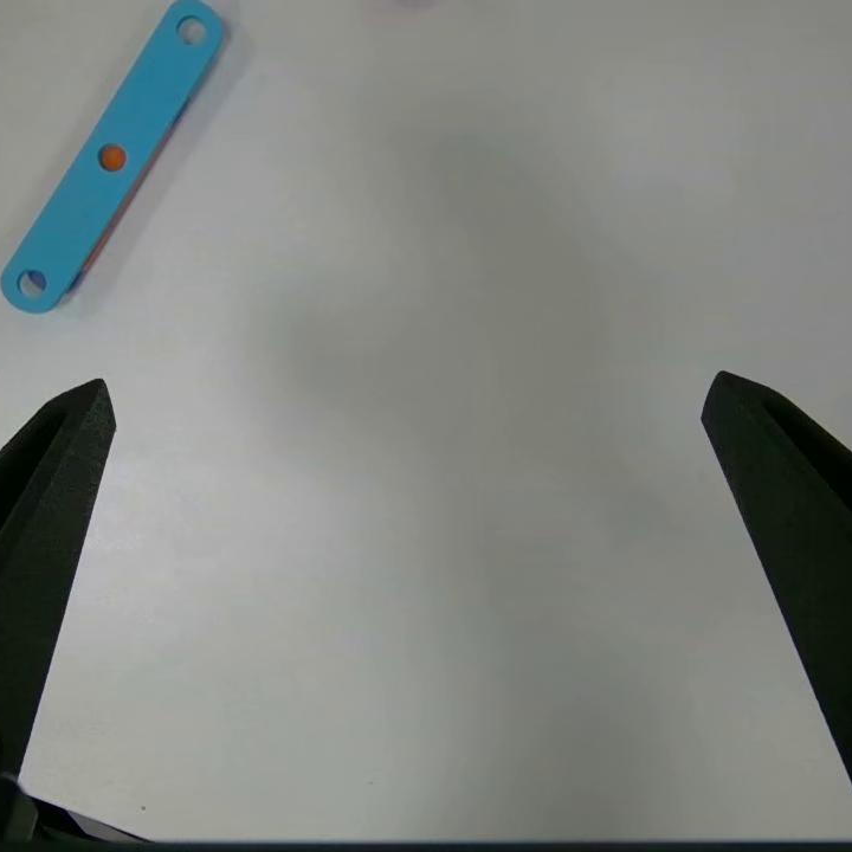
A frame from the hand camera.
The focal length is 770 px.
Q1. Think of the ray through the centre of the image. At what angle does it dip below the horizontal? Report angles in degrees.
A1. 78

